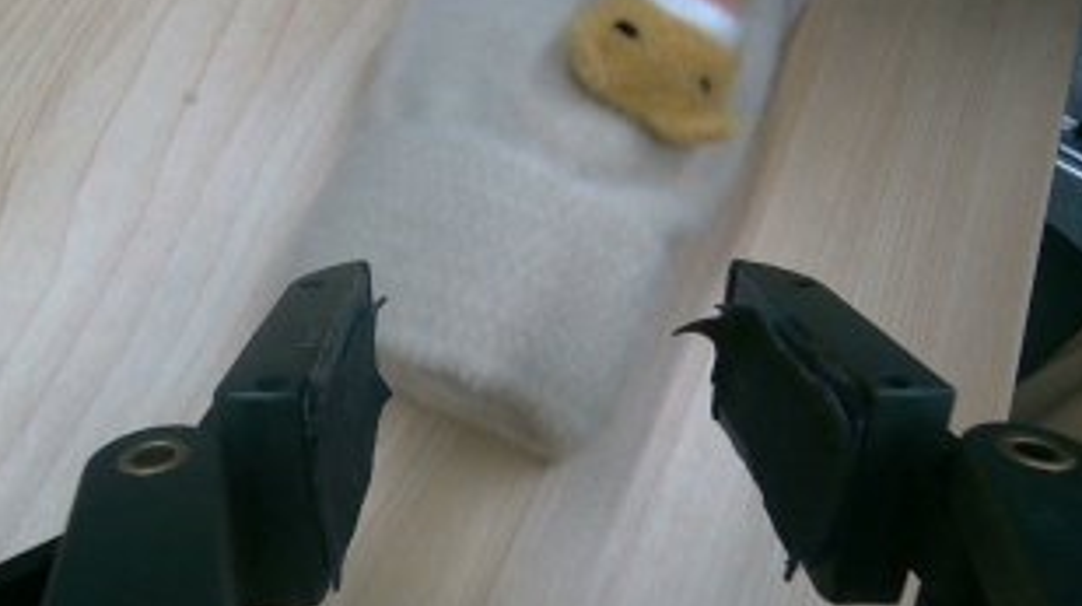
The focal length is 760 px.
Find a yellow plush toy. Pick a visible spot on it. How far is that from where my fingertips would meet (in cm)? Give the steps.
Where the fingertips would meet: pixel (568, 350), depth ≈ 11.2 cm
Yellow plush toy: pixel (656, 29), depth ≈ 15.4 cm
Forward = object depth − fingertip depth = 15.4 − 11.2 = 4.2 cm
Right of the fingertips ≈ 2.2 cm
Down from the fingertips ≈ -6.4 cm
Distance = √(forward² + right² + down²) = √(4.2² + 2.2² + (-6.4)²) = 8.0 cm
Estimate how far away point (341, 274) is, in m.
0.109
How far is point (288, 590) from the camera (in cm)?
8.2
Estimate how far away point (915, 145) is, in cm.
23.2
